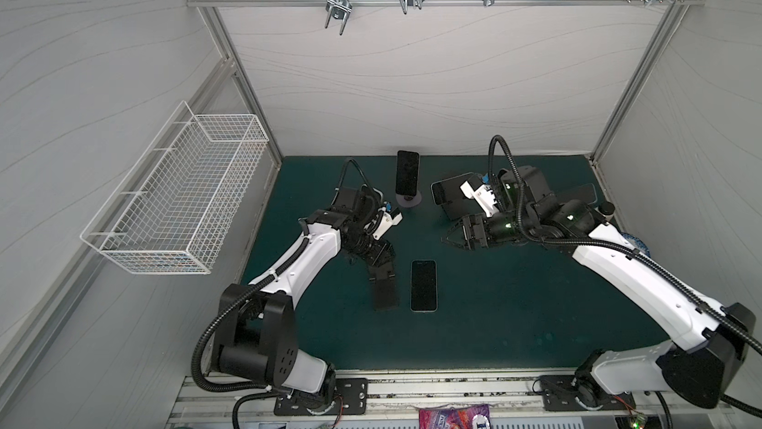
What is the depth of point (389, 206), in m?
0.799
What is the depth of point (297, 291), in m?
0.497
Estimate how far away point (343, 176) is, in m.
0.728
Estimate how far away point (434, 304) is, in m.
0.884
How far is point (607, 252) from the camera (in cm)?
48.4
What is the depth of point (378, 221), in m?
0.753
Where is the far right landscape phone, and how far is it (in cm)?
(586, 194), 93.9 cm
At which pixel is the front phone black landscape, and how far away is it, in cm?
(424, 275), 93.7 cm
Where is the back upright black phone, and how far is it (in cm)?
(406, 181), 106.7 cm
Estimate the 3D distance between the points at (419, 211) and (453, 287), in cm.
29.8
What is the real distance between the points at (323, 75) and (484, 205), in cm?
67.2
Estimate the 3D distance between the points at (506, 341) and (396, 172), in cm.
56.2
